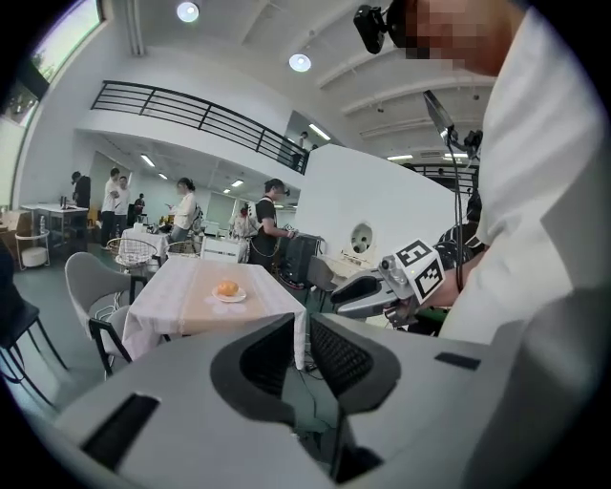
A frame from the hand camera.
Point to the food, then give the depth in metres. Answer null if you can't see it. x=226, y=287, 0.56 metres
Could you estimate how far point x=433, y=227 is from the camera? 1.79 metres from the camera.
